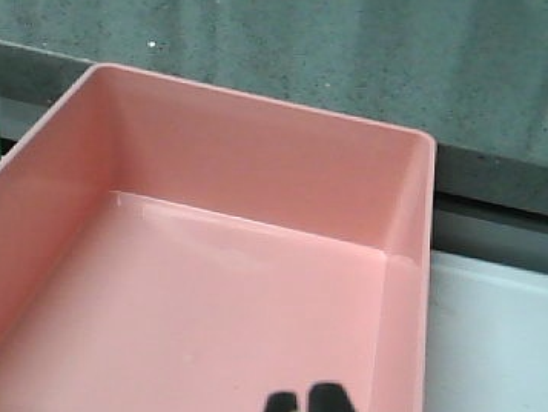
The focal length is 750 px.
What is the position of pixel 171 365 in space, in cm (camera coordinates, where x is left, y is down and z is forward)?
(6.0, 9.3, 44.2)

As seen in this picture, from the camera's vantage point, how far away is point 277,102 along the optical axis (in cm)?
51.2

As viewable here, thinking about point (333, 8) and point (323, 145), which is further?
point (333, 8)

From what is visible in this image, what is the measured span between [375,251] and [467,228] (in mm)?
74

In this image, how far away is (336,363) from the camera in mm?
461

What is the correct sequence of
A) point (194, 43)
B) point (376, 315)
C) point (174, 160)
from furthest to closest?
1. point (194, 43)
2. point (174, 160)
3. point (376, 315)

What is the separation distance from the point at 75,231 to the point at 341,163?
0.188 metres

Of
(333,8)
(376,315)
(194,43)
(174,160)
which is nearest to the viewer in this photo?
(376,315)

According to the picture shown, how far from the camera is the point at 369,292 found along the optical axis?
521 millimetres

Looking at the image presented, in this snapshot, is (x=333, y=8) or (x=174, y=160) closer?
(x=174, y=160)

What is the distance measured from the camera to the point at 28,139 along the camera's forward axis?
437mm

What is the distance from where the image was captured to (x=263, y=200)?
556 mm

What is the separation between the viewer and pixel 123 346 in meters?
0.448

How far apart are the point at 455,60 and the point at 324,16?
12.5 centimetres

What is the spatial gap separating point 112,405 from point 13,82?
0.267 meters

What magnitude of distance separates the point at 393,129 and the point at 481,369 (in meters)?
0.168

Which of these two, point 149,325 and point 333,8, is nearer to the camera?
point 149,325

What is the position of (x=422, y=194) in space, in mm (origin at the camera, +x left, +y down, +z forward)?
(-96, -7, 483)

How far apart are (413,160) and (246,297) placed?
0.148 metres

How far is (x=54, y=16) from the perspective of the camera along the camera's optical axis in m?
0.596

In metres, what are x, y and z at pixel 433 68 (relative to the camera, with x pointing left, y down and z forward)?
(-0.132, -0.113, 0.628)

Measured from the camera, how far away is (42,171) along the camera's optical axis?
0.457 m

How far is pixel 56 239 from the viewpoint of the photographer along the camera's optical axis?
0.490m
